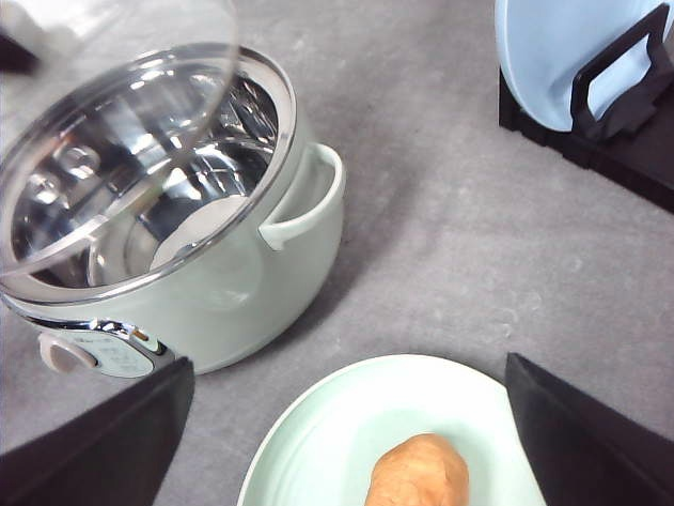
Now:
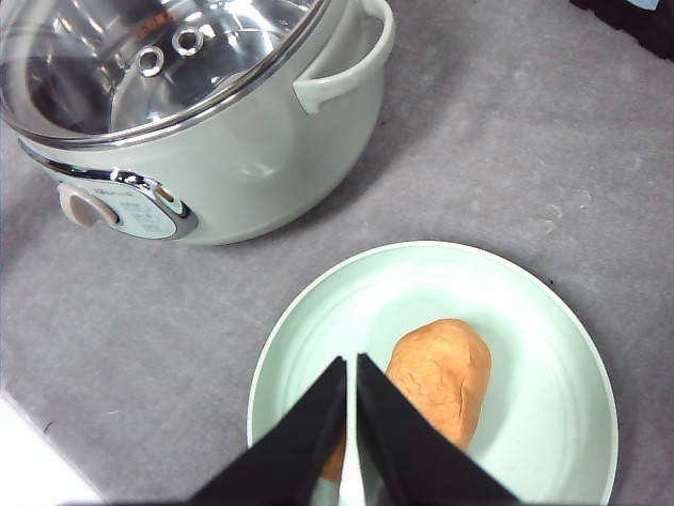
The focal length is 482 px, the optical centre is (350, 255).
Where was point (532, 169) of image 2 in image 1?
[485, 276]
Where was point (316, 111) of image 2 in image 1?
[282, 248]
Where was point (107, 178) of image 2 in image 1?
[86, 327]
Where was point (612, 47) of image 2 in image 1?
[541, 162]
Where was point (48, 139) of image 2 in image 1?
[33, 300]
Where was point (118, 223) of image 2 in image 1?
[96, 365]
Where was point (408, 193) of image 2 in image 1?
[375, 306]
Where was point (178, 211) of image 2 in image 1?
[154, 349]
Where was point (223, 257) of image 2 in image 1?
[201, 385]
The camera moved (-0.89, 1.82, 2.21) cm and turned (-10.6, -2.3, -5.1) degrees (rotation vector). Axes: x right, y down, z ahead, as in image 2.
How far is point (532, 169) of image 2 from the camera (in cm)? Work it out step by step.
In image 1: (485, 276)
Lens distortion: small
With the camera's turn undone = (485, 276) rotated by (10.6, 2.3, 5.1) degrees = (509, 199)
Parallax in y = 199 - 169 = 30 px
Pixels from centre = 199 - 255 = -56 px
Depth = (focal length * move down - pixels from centre * move ahead) / parallax = (482 * 1.82 - (-56) * 2.21) / 30 = (877.24 - (-123.76)) / 30 = 1001 / 30 = 33.4 cm
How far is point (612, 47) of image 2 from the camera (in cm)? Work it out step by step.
In image 1: (541, 162)
Lens distortion: small
With the camera's turn undone = (541, 162) rotated by (10.6, 2.3, 5.1) degrees = (587, 82)
Parallax in y = 82 - 47 = 35 px
Pixels from centre = 82 - 255 = -173 px
Depth = (focal length * move down - pixels from centre * move ahead) / parallax = (482 * 1.82 - (-173) * 2.21) / 35 = (877.24 - (-382.33)) / 35 = 1259.57 / 35 = 36.0 cm
